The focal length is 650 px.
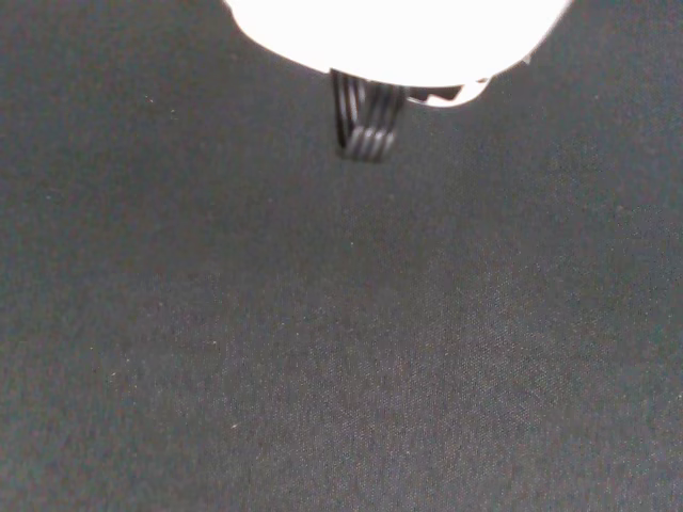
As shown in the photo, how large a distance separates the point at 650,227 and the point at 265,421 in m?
0.14

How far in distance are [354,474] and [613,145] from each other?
139 mm

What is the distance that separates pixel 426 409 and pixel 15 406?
0.14m

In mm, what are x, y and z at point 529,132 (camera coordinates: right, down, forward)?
(62, -41, 218)

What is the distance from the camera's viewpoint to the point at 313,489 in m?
0.22

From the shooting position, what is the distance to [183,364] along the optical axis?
0.22 m

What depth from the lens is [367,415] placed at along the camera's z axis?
21.9 centimetres

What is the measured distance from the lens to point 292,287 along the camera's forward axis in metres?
0.22

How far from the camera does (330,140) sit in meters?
0.22

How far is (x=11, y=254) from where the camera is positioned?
0.732ft

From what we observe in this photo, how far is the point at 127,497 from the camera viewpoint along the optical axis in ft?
0.73

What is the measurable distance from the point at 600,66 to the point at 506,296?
3.22 inches

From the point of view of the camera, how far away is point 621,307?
217 millimetres

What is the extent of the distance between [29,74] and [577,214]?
0.19m

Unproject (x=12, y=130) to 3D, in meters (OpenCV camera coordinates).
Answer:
(-0.113, -0.043, 0.223)

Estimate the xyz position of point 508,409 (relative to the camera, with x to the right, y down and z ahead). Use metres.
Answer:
(0.055, 0.051, 0.218)

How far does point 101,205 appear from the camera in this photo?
22.2 centimetres

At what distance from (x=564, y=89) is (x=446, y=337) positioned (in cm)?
9.1
